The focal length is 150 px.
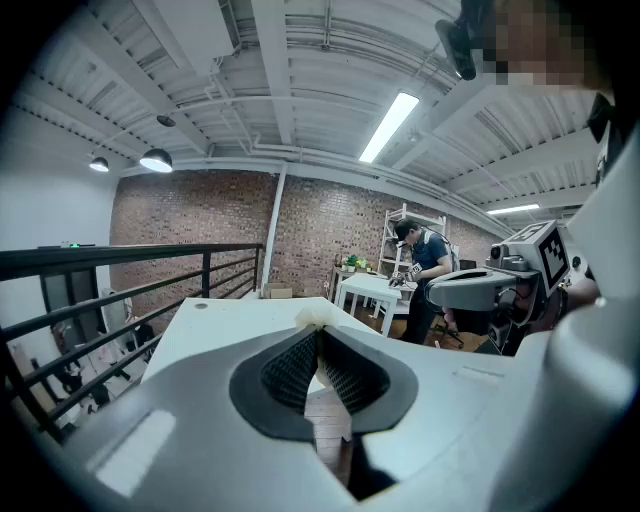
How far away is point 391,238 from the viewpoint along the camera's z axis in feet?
9.010

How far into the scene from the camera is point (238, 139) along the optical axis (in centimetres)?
208.1

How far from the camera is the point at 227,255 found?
2815mm

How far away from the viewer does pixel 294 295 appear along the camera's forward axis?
292.2 cm

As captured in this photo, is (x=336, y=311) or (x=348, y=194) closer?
(x=336, y=311)

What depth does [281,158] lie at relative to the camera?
261.0cm

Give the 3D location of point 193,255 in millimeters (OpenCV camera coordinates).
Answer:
(-2839, 53, 2752)

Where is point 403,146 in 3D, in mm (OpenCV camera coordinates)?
(1335, -1766, 2029)

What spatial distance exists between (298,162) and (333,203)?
3.606 feet

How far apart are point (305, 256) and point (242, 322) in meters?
2.388

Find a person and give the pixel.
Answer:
[425, 271]

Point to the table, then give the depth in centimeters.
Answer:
[231, 325], 47.0 centimeters

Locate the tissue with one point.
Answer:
(318, 319)

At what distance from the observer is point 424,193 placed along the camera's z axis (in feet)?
10.053

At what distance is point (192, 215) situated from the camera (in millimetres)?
2665

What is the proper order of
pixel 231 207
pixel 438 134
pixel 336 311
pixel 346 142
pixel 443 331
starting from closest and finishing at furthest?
pixel 336 311 < pixel 438 134 < pixel 443 331 < pixel 346 142 < pixel 231 207

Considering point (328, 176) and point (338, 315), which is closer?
point (338, 315)

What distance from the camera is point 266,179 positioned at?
276.9 cm

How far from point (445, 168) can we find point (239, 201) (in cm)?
418.5

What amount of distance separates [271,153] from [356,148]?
1526 mm
